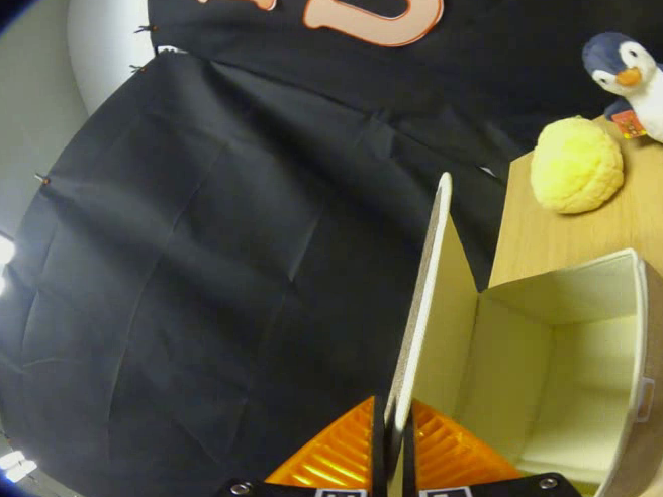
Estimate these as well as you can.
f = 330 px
Is the surface at x=587, y=80 set back farther from the camera than the surface at x=184, y=453? no
From the surface at x=364, y=289, how far is the surface at x=286, y=300? No need to be exact. Tell me briefly. Straight line: 211 millimetres.
Along the viewing direction, how far away is the surface at x=364, y=289? No need to be exact. Tell me briefly. 880 millimetres or so.
From the surface at x=273, y=496, how far is the surface at x=587, y=80? No need to be exact. Tell me briefly. roughly 860 millimetres
How far would I have to move to get from the surface at x=445, y=65 to the surface at x=554, y=75 in a straight line? No need to be exact. Answer in a sentence. It comes to 273 millimetres.
Are the camera and the surface at x=286, y=300 more than 2000 millimetres apart? no
Nearer to camera: the surface at x=445, y=65, or the surface at x=554, y=75? Tell me briefly. The surface at x=554, y=75, I think.
